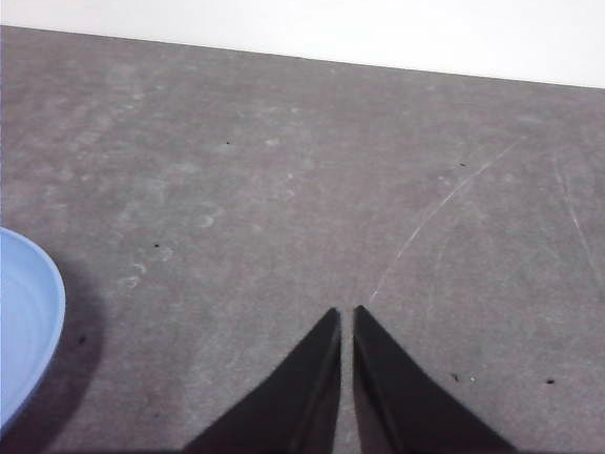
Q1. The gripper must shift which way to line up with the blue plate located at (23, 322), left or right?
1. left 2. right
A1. 1

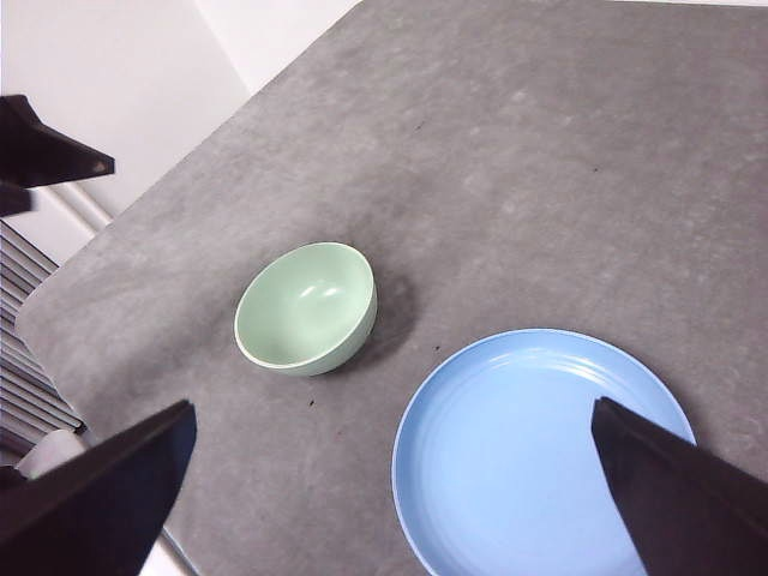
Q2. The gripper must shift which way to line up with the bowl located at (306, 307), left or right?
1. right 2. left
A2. 2

